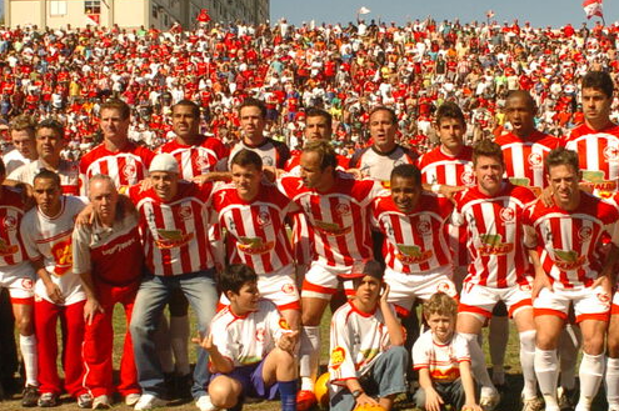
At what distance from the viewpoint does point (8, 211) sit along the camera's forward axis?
745 cm

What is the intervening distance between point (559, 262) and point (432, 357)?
1.09 meters

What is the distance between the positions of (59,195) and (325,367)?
2609mm

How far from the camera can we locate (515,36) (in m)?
34.7

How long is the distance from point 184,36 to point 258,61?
388 cm

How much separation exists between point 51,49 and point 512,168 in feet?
105

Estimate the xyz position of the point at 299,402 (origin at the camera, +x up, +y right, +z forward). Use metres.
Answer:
(-1.40, -0.07, 6.72)

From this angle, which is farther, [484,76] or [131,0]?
[131,0]

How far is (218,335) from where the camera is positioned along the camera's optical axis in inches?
263

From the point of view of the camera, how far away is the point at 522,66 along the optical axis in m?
32.9

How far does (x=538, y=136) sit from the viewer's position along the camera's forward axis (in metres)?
7.36

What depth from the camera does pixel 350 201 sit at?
7.18 m

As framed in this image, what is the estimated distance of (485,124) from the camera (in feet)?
96.8

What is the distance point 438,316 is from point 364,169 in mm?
1717

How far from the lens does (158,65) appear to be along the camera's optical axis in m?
35.1

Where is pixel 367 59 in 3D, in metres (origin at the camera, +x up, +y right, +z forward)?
(5.23, 2.08, 34.28)

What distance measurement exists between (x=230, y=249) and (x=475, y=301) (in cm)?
201

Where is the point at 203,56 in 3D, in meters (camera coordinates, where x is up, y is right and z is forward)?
(5.50, -3.91, 35.94)

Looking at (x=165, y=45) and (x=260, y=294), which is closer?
(x=260, y=294)

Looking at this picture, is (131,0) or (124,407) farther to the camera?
(131,0)

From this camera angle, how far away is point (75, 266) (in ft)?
23.6

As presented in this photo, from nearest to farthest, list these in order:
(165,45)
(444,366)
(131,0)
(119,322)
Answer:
(444,366)
(119,322)
(165,45)
(131,0)

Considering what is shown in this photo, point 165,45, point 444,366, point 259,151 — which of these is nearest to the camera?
point 444,366
